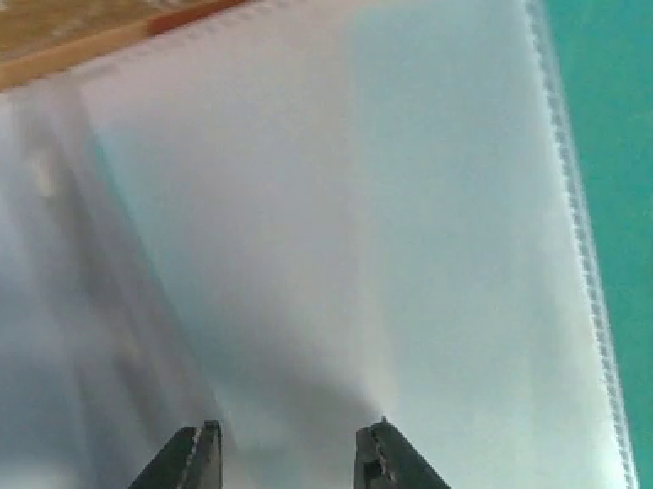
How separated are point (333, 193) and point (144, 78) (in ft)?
0.098

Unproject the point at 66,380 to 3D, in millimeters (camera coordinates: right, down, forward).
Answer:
(-38, 20, 94)

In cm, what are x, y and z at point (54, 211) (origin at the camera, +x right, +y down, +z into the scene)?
(-3.8, -0.5, 9.1)

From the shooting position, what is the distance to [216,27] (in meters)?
0.084

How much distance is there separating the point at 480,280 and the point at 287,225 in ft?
0.085

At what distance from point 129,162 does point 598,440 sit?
7.4 centimetres

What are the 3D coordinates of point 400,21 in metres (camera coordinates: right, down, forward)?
(0.009, -0.027, 0.079)

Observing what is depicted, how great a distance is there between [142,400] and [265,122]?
4.8cm

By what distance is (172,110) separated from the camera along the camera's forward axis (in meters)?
0.088

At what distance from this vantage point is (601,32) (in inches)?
2.87

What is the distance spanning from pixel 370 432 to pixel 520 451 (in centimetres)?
2.1

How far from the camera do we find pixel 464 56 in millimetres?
78

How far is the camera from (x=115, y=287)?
9.8cm

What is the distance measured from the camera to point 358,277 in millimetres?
89

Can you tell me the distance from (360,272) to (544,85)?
3.2 centimetres

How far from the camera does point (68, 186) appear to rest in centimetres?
9.2

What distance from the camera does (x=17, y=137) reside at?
87 mm

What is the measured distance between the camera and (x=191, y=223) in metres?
0.093
